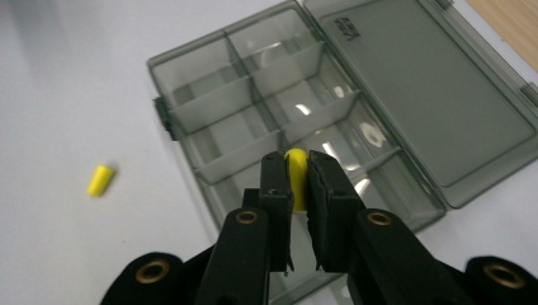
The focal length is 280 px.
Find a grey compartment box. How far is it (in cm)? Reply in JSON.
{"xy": [406, 85], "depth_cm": 23.5}
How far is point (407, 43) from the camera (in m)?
0.248
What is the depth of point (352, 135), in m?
0.226
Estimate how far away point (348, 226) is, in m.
0.071
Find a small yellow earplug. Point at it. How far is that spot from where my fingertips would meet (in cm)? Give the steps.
Where the fingertips would meet: at (290, 168), depth: about 11.2 cm
Small yellow earplug: at (103, 174), depth: about 21.5 cm
Ahead = object depth - fingertip depth = 21.5 - 11.2 = 10.3 cm
Right of the fingertips: about -13.9 cm
Down from the fingertips: about 1.1 cm
Distance = sqrt(ahead^2 + right^2 + down^2) = sqrt(10.3^2 + (-13.9)^2 + 1.1^2) = 17.3 cm
